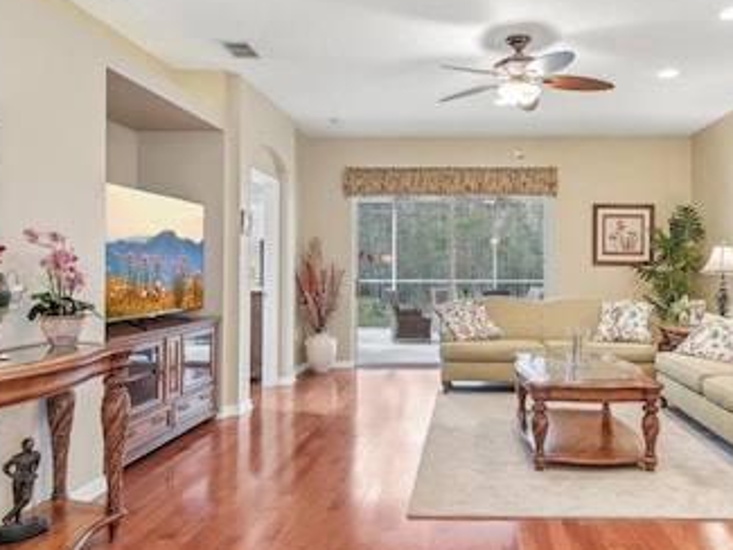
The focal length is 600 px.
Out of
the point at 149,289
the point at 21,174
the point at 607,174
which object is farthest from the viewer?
the point at 607,174

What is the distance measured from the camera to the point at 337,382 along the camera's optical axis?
664 centimetres

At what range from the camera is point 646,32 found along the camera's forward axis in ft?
12.1

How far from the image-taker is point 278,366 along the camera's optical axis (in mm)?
6499

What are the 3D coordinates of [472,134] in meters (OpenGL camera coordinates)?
(1.31, 1.68, -7.02)

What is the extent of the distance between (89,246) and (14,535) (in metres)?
1.46

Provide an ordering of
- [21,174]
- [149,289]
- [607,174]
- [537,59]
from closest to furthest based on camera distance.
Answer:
1. [21,174]
2. [537,59]
3. [149,289]
4. [607,174]

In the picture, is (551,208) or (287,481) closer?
(287,481)

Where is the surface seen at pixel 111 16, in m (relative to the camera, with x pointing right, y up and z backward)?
(-1.62, 1.71, -4.32)

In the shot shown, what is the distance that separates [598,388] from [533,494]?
31.5 inches

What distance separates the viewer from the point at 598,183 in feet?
22.7

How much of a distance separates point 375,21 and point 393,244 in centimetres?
412

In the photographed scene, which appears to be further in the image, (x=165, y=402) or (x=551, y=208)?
(x=551, y=208)

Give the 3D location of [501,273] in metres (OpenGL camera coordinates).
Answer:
(1.78, 0.01, -7.53)

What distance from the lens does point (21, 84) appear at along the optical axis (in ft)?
10.2

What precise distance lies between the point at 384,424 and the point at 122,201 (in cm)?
242

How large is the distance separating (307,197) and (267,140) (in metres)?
1.61

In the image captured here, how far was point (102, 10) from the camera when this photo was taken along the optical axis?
13.9 ft

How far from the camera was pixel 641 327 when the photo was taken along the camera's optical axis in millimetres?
5891

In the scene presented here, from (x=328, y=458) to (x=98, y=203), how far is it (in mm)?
2026

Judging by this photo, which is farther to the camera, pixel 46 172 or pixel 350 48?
pixel 350 48

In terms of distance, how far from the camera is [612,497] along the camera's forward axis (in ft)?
10.1

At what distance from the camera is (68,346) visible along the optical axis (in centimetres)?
298
